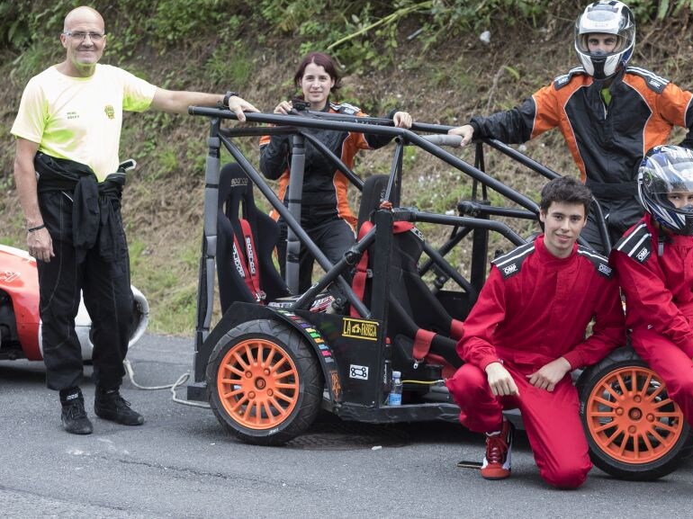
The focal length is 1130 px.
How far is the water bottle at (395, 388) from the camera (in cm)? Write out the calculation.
Endpoints: (397, 371), (394, 406)
Actual size ≈ 17.6 cm
Size in pixels = sqrt((397 - 394)^2 + (406 - 371)^2) = 35 px
Distance from the camera = focal length * actual size / size in pixels = 1130 * 17.6 / 35 = 568.2 cm
